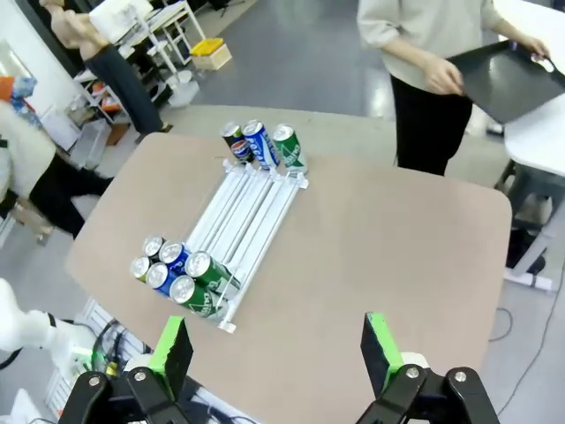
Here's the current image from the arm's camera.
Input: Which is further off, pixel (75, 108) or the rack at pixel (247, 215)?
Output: It's pixel (75, 108).
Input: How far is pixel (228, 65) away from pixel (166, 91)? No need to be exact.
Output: They're about 0.7 meters apart.
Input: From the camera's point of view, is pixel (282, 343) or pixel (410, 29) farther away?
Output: Pixel (410, 29) is farther.
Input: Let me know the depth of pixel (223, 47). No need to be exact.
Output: Roughly 3.0 meters from the viewpoint.
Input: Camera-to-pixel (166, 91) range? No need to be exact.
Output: About 3.0 meters.
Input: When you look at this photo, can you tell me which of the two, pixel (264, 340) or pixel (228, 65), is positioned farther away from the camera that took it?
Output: I think pixel (228, 65).
